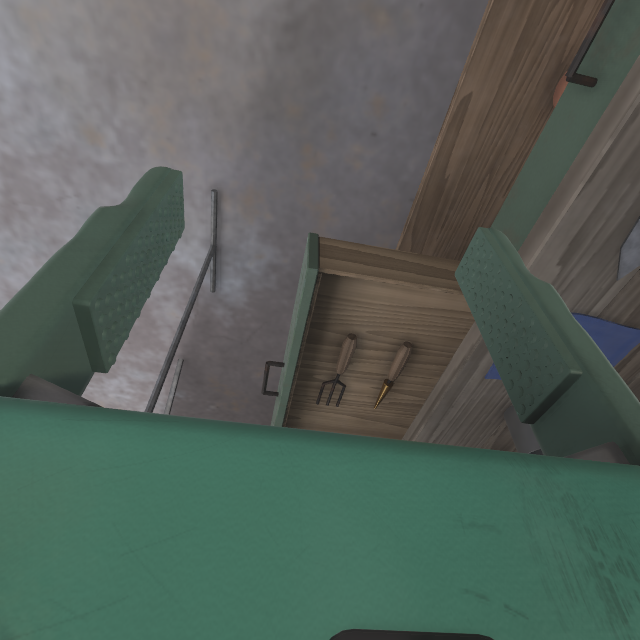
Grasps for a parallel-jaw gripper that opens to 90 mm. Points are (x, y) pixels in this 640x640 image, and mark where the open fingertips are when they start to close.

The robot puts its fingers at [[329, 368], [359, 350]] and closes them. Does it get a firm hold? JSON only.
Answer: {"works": true}

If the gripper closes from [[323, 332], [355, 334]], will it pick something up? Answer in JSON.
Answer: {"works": false, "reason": "off_balance"}

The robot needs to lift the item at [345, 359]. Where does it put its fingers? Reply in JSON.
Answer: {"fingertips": [[334, 350], [355, 352]]}

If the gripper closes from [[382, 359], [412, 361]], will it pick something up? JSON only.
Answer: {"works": true}

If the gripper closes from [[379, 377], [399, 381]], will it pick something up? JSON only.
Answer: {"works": true}

